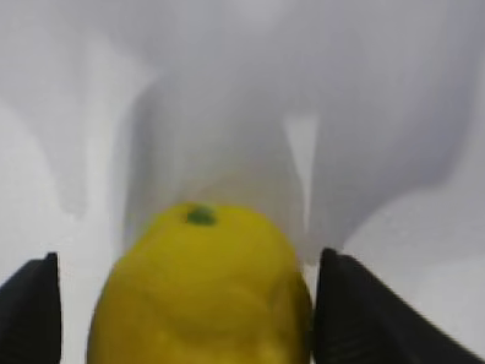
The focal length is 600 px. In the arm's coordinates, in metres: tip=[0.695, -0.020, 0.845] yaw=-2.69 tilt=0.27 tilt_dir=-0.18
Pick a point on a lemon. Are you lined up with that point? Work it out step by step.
Lemon: at (200, 354)
Going straight down, the gripper lands at: (184, 297)
Offset right in the picture ≈ 0.007 m
Offset up in the picture ≈ 0.001 m
Picture right, in the arm's axes = (cos(yaw), sin(yaw)) = (cos(-2.69), sin(-2.69)) = (-0.900, -0.436)
Picture up, in the arm's axes = (-sin(yaw), cos(yaw)) = (0.436, -0.900)
Move = offset right × picture right + offset up × picture up = 0.007 × (-0.900, -0.436) + 0.001 × (0.436, -0.900) = (-0.006, -0.004) m
Goal = tip + move = (0.695, -0.020) + (-0.006, -0.004) = (0.689, -0.024) m
Distance to move = √((-0.006)² + (-0.004)²) = 0.007 m
Lined up (within 0.02 m)? 0.007 < 0.02, so yes
